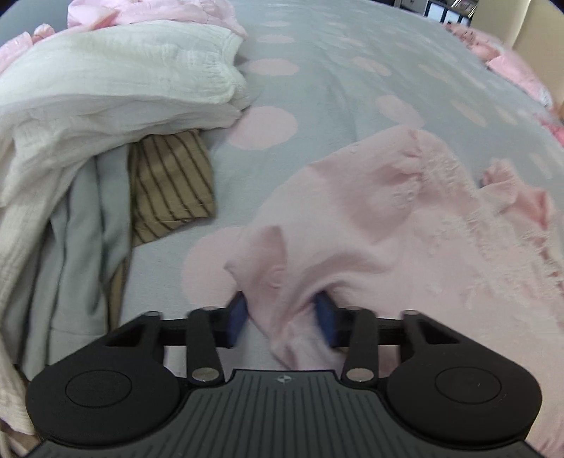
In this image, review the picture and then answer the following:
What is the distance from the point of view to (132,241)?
176 mm

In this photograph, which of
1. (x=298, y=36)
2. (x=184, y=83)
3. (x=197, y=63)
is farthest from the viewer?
(x=298, y=36)

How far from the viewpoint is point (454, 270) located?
0.170 meters

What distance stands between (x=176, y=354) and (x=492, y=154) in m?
0.437

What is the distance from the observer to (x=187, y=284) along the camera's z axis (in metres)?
0.169

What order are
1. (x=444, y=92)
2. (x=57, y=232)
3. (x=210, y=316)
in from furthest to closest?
(x=444, y=92) > (x=57, y=232) > (x=210, y=316)

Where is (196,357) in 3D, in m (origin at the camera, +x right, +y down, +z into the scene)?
(-0.025, 0.035, 0.067)

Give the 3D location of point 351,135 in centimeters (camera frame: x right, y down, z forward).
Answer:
(7.0, -10.2, 25.0)

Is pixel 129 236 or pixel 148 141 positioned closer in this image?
pixel 129 236

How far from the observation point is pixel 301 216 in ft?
0.488

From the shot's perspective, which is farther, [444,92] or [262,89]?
[444,92]

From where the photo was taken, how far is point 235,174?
0.215 meters

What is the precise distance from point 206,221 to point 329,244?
99 millimetres

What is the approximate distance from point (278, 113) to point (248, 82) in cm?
8.5

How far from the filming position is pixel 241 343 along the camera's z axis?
150 mm

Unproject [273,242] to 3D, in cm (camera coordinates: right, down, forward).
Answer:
(-0.6, 0.4, 14.5)

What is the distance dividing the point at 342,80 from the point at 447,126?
0.532 ft

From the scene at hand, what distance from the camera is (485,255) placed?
175 mm

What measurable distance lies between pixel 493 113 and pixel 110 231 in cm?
63.5

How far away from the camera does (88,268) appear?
0.462 ft

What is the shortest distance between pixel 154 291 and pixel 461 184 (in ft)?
0.823

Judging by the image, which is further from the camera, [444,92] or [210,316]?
[444,92]

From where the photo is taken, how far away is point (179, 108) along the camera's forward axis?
179 mm
